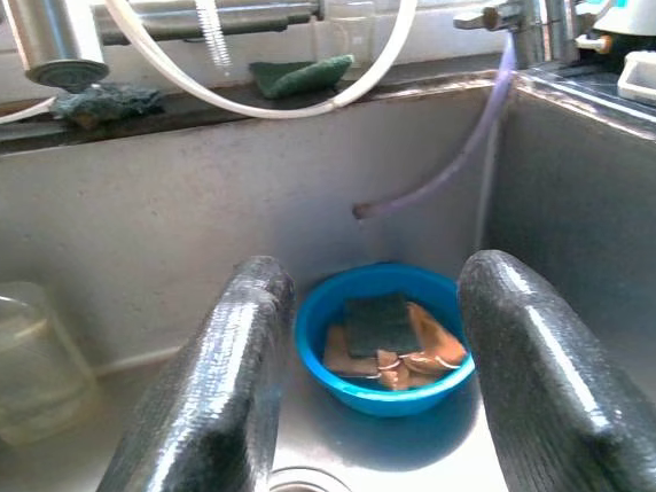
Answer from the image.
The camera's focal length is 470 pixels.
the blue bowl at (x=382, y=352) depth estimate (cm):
38
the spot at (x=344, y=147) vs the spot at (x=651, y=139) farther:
spot at (x=344, y=147)
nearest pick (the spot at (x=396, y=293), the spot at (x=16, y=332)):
spot at (x=16, y=332)
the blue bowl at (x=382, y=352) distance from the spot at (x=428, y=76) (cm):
24
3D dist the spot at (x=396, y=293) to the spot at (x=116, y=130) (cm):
27
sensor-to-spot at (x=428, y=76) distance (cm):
39
